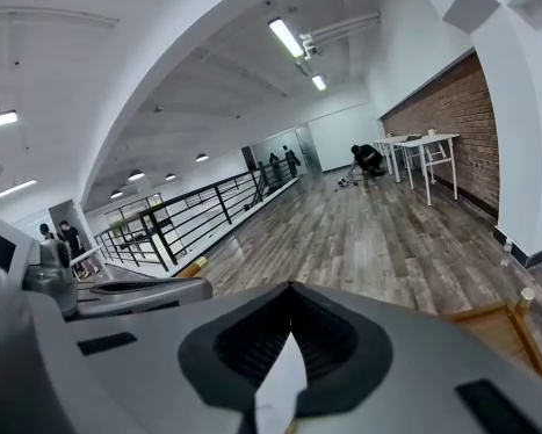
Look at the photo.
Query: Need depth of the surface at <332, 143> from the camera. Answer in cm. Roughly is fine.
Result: 470
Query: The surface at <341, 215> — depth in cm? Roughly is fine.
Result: 232
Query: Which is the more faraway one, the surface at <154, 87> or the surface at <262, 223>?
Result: surface at <262, 223>
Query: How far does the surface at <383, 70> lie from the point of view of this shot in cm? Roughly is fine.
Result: 229
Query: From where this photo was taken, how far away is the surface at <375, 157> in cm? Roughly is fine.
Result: 341
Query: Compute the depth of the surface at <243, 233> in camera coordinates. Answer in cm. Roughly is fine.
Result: 310
